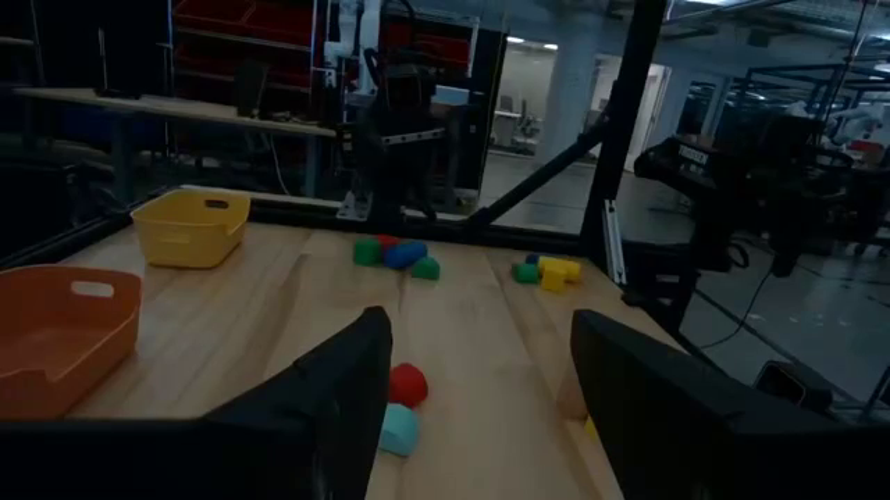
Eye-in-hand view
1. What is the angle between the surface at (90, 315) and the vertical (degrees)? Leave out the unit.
11
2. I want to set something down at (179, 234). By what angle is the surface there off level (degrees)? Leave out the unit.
88
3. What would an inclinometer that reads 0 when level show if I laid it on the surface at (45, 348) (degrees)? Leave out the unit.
3
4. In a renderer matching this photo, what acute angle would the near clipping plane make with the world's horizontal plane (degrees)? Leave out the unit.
70
